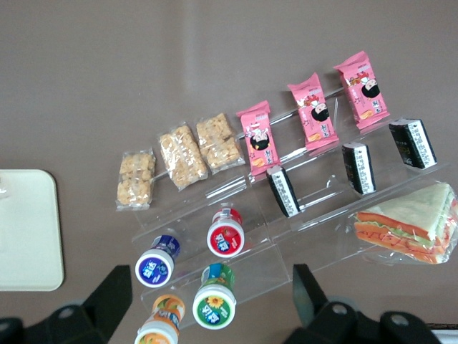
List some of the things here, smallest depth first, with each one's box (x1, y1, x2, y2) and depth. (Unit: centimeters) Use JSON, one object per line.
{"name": "wrapped sandwich", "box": [354, 183, 458, 264], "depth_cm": 32.6}
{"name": "orange-labeled white bottle", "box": [135, 295, 185, 344], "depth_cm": 40.1}
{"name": "red-labeled white bottle", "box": [207, 207, 245, 258], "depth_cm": 40.5}
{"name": "black rectangular package", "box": [389, 119, 437, 169], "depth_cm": 41.0}
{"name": "black rectangular package", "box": [342, 143, 376, 195], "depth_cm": 41.0}
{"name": "blue-labeled white bottle", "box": [135, 235, 180, 288], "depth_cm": 41.2}
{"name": "black rectangular package", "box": [266, 166, 300, 217], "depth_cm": 42.0}
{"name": "pink snack packet", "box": [288, 73, 338, 150], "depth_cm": 47.9}
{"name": "pink snack packet", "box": [334, 51, 389, 129], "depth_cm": 48.1}
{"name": "pink snack packet", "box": [237, 100, 279, 176], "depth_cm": 48.4}
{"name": "rice cracker packet", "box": [196, 113, 245, 174], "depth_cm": 50.8}
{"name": "rice cracker packet", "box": [116, 148, 156, 211], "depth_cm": 52.1}
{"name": "rice cracker packet", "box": [159, 123, 208, 191], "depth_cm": 52.2}
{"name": "clear plastic display stand", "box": [132, 90, 447, 312], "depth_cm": 57.6}
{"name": "white plastic tray", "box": [0, 170, 64, 291], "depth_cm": 59.4}

